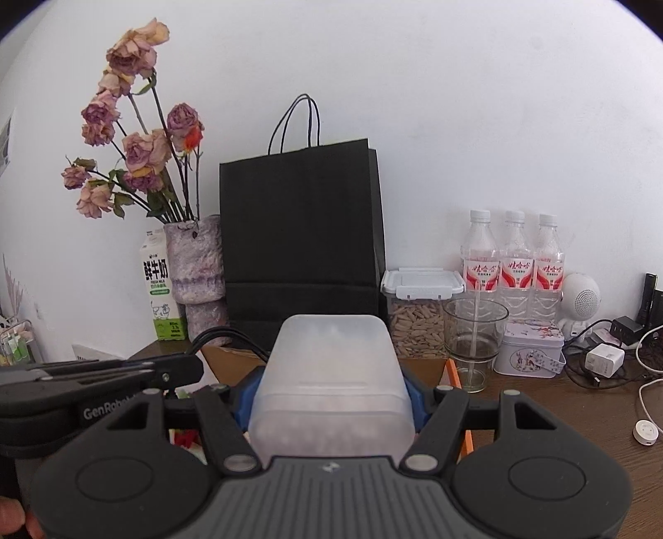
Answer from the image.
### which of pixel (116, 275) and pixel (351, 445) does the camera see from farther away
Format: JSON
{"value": "pixel (116, 275)"}

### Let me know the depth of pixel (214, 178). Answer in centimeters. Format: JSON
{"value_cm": 55.6}

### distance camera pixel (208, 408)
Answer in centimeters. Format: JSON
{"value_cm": 7.9}

